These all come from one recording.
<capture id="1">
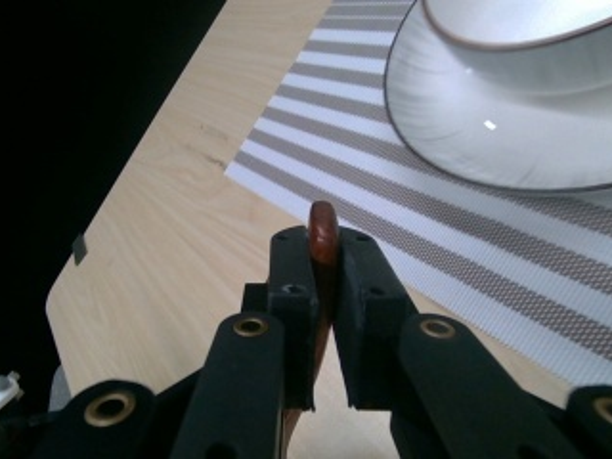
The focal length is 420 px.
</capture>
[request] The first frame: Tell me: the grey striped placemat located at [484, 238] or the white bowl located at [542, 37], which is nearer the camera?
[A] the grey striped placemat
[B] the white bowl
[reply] [B] the white bowl
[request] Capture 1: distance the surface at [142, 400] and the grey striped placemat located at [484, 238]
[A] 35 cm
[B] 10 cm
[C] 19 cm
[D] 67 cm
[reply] [C] 19 cm
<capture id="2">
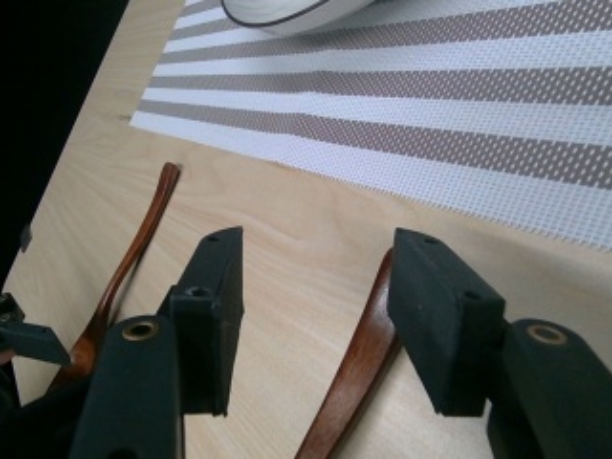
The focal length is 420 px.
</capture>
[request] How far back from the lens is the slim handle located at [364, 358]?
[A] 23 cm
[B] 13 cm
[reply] [B] 13 cm
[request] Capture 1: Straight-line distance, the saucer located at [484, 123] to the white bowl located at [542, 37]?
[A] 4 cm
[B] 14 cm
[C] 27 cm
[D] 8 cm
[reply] [D] 8 cm
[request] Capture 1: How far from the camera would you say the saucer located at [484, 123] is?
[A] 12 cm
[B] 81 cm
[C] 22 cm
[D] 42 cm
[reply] [C] 22 cm
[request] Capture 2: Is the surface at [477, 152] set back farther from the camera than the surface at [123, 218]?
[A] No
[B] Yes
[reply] [A] No
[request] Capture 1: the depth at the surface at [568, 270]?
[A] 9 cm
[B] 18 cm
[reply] [B] 18 cm
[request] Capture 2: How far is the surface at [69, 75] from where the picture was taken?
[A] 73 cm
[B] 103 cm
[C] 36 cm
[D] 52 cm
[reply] [D] 52 cm
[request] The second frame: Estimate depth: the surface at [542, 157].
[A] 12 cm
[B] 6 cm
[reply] [A] 12 cm
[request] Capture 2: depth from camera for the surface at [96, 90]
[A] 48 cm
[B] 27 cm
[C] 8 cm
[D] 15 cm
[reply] [A] 48 cm
